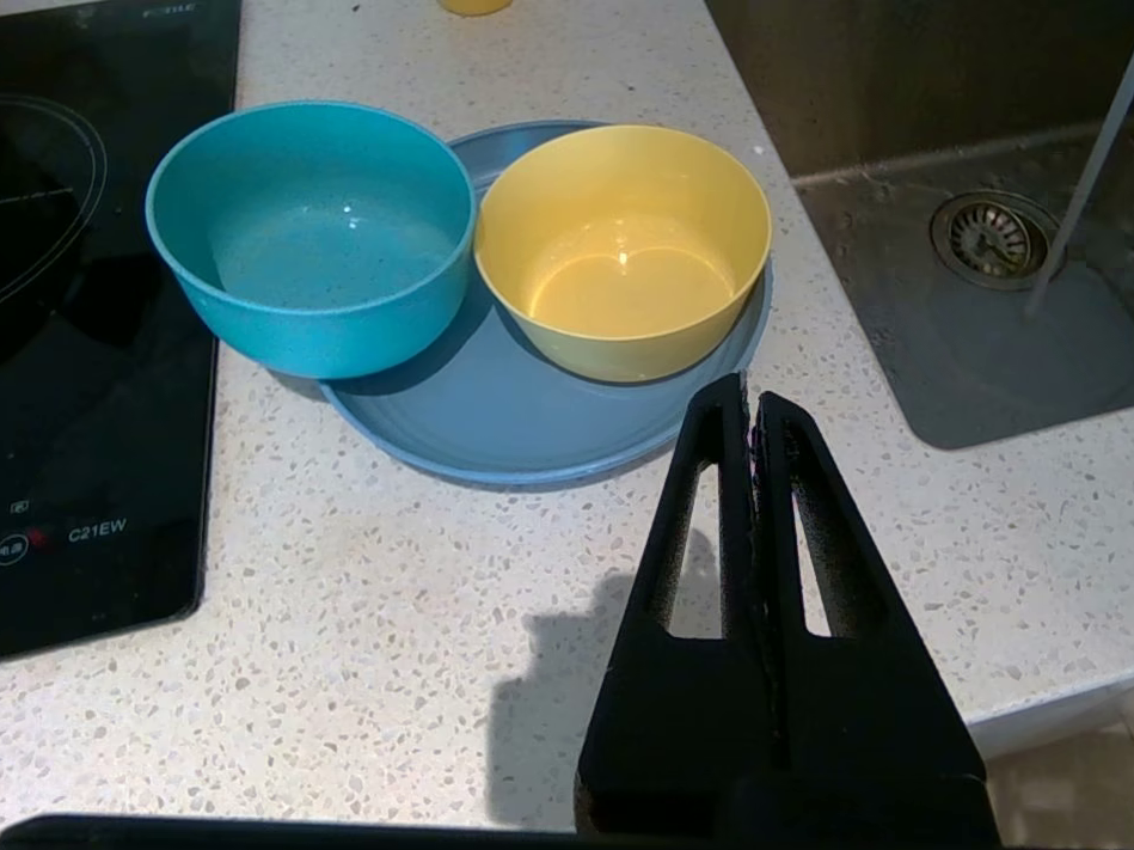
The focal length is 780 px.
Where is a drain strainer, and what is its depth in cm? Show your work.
Position in the image: (992, 228)
Endpoints: (934, 218), (1046, 256)
Span in the image = sqrt((1046 - 934)^2 + (256 - 218)^2) = 118 px
Physical span ≈ 9.6 cm
Distance = focal length * physical span / span in the image = 780 * 9.6 / 118 = 63.5 cm
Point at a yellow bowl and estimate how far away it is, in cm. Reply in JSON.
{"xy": [625, 216], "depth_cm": 36.3}
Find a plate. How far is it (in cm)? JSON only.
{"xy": [477, 414], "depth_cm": 32.1}
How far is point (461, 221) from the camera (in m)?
0.315
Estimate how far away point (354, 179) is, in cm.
34.0
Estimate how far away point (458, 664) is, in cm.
27.3
